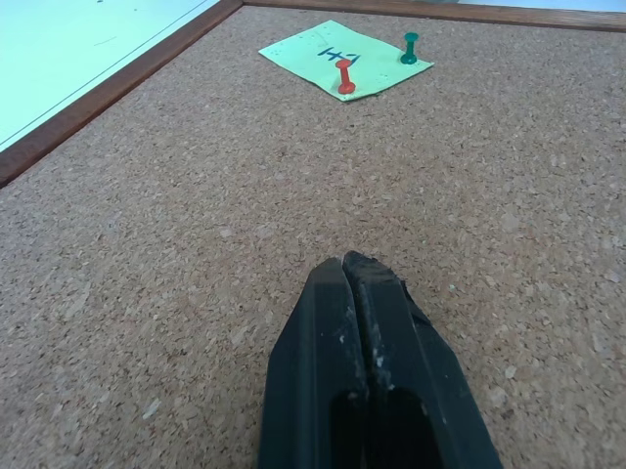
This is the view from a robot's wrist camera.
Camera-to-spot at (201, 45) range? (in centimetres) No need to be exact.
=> 22
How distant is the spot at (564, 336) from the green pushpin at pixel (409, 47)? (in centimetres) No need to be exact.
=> 14
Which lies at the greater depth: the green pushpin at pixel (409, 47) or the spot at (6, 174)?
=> green pushpin at pixel (409, 47)
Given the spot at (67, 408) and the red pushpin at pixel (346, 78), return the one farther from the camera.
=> red pushpin at pixel (346, 78)
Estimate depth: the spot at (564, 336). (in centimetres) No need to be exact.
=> 9
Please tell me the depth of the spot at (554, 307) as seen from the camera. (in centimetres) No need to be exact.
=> 9
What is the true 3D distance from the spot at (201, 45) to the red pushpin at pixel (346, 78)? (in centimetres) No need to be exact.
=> 10
